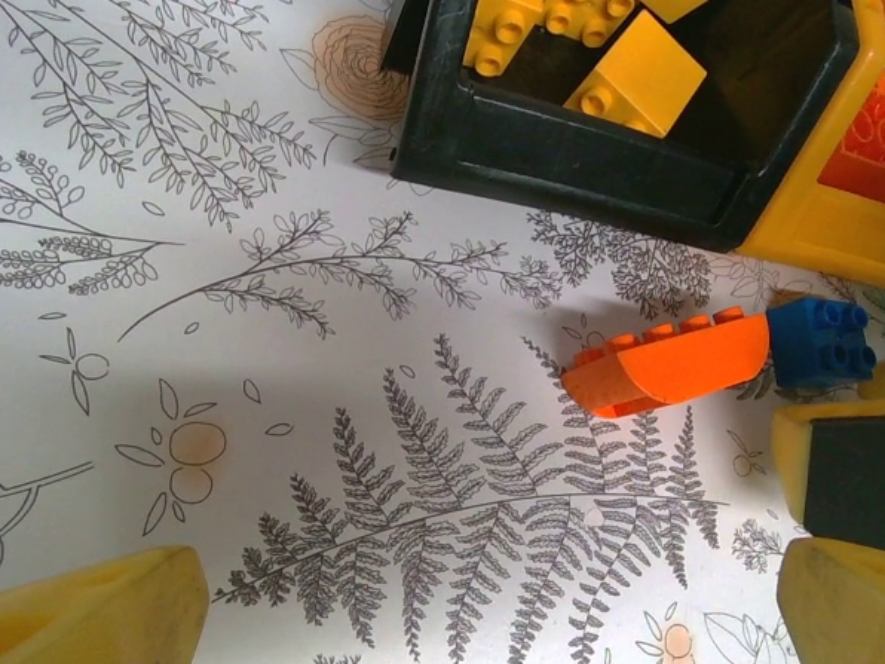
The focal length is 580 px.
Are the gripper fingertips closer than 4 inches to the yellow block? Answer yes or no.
no
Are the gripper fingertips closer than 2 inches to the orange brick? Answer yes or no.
no
